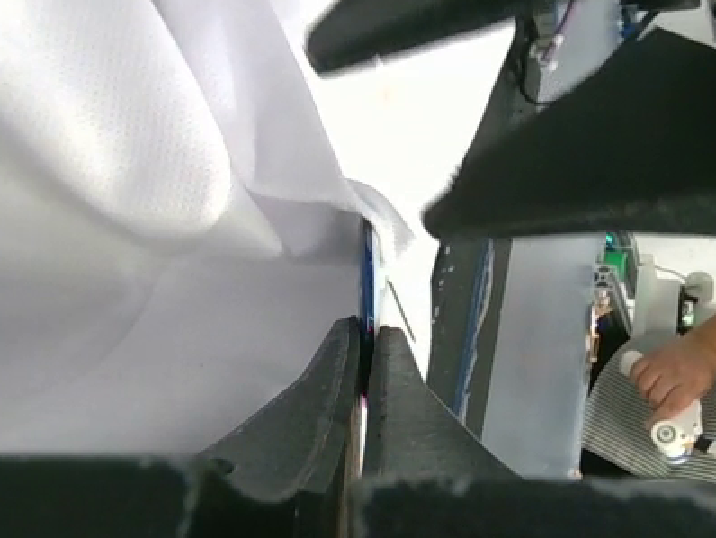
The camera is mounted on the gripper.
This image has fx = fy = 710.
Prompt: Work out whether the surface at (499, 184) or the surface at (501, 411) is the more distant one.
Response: The surface at (501, 411)

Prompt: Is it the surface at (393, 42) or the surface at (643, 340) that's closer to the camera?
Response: The surface at (393, 42)

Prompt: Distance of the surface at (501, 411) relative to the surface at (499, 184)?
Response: 413 millimetres

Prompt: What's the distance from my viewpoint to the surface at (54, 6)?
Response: 141 millimetres

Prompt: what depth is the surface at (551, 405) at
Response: 695 millimetres

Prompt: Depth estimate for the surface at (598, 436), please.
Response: 1035 millimetres

